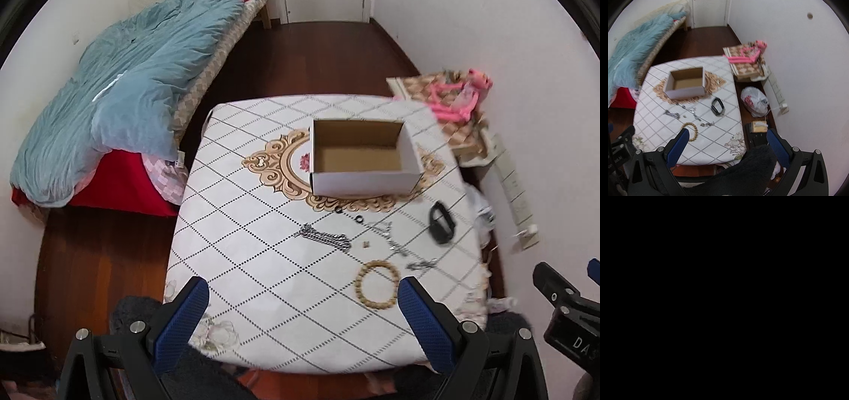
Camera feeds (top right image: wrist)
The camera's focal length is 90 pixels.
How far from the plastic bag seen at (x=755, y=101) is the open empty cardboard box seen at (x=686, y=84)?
519mm.

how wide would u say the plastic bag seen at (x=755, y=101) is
199mm.

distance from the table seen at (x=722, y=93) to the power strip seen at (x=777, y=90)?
507mm.

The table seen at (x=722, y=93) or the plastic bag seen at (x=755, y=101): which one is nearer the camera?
The table.

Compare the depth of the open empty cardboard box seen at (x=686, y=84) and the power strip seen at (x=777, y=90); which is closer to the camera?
The open empty cardboard box.

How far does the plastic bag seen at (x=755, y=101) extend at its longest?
325mm.

